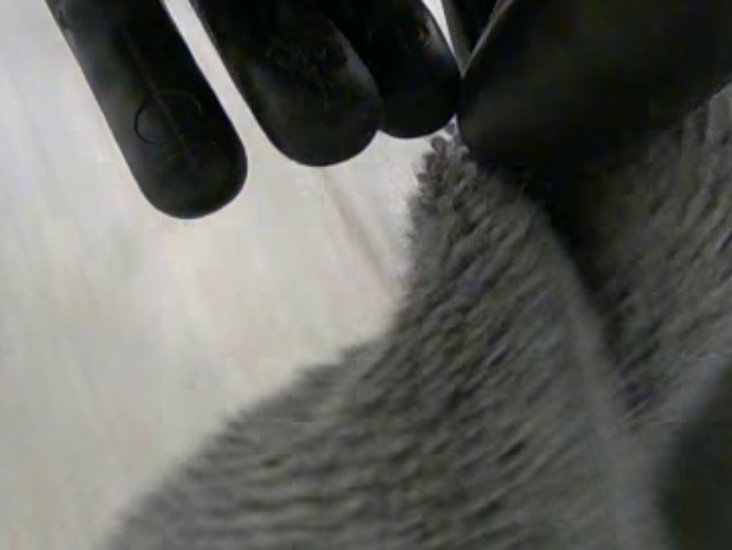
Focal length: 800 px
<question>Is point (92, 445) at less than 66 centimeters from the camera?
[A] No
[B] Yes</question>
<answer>B</answer>
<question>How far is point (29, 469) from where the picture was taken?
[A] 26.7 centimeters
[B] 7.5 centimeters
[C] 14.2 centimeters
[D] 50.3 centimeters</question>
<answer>D</answer>
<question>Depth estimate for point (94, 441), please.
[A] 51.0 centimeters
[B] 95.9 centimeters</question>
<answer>A</answer>
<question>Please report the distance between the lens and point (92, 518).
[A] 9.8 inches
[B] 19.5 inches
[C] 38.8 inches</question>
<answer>B</answer>
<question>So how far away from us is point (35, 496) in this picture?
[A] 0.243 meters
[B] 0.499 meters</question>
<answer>B</answer>
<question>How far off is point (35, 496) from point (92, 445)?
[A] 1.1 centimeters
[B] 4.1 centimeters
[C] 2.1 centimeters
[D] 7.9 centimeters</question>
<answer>B</answer>
